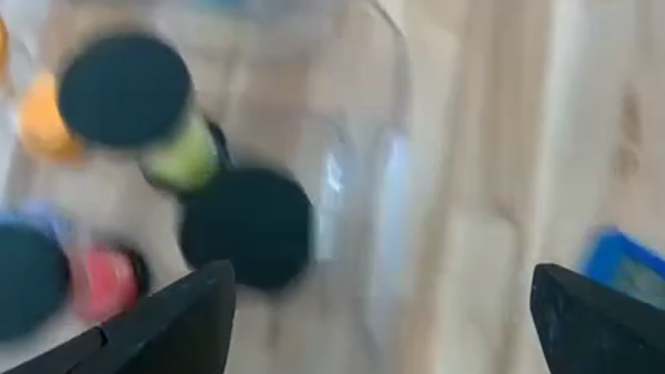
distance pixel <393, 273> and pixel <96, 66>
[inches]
Around 6.8 in
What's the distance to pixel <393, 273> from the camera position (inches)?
Around 10.9 in
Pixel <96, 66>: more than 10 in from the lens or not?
No
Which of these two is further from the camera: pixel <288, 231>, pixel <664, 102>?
Pixel <664, 102>
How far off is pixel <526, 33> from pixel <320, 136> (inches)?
Around 5.3 in
